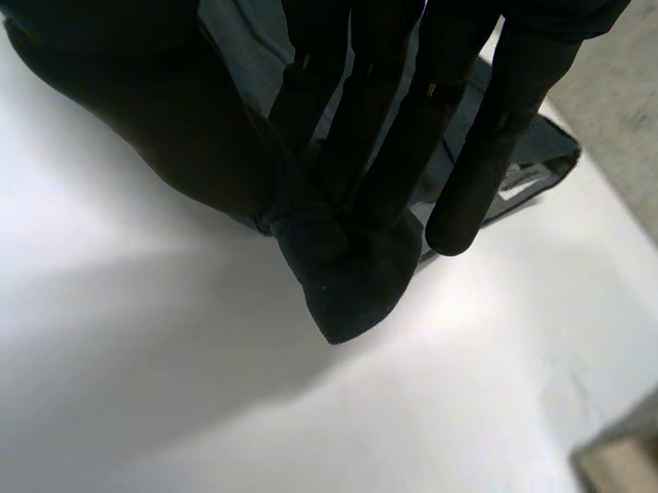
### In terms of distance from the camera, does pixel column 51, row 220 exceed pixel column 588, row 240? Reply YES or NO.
NO

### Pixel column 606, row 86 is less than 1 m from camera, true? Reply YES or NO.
YES

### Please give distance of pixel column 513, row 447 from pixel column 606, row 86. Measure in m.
0.557

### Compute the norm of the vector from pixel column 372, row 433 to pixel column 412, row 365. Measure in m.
0.046

